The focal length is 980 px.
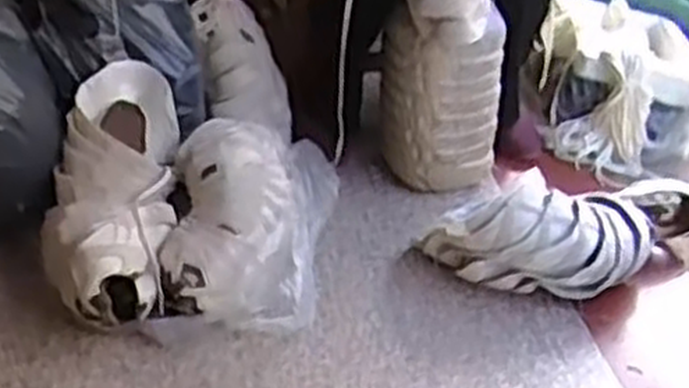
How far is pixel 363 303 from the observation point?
1.40 m

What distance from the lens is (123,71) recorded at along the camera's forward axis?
58.90 inches

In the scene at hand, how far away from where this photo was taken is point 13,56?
4.590ft

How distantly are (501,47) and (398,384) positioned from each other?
2.000 ft

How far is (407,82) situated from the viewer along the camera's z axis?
1.60 metres

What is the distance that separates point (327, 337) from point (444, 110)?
472mm

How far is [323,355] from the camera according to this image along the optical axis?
1.30 metres

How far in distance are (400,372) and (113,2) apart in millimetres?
716

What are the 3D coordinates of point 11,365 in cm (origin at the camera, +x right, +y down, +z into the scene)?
(-43.2, 22.3, 126.0)

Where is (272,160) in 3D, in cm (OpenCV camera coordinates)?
(-10.8, -4.8, 146.6)

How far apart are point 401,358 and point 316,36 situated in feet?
2.75

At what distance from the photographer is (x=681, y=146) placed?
1.92 metres

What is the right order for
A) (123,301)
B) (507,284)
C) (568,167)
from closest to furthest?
(123,301)
(507,284)
(568,167)

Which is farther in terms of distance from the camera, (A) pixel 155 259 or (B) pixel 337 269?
(B) pixel 337 269

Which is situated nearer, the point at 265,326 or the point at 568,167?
the point at 265,326

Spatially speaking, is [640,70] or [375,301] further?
[640,70]

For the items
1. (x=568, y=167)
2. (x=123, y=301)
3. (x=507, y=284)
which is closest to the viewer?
(x=123, y=301)

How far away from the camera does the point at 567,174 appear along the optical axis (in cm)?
181.6

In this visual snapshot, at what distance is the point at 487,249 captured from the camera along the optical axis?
4.621 feet

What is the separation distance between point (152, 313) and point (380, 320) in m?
0.32

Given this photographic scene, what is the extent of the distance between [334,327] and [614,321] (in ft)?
1.32

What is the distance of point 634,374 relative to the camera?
1324 mm

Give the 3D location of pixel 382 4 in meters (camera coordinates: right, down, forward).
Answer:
(0.061, -0.305, 1.615)
